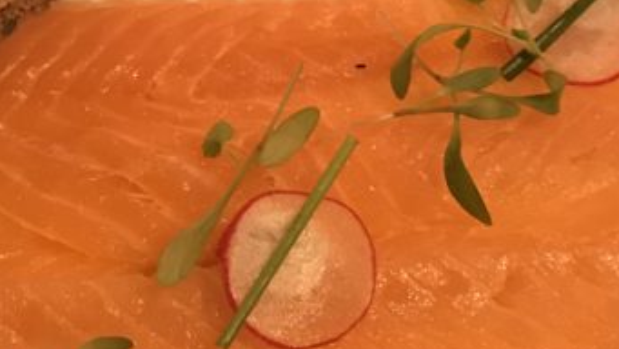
**Question:** So how long's the microgreen sprout located at (256, 157)? Round it.
**Answer:** ~5 centimeters

**Question:** what depth is the microgreen sprout located at (256, 157) at
Round it.
**Answer:** ~30 centimeters

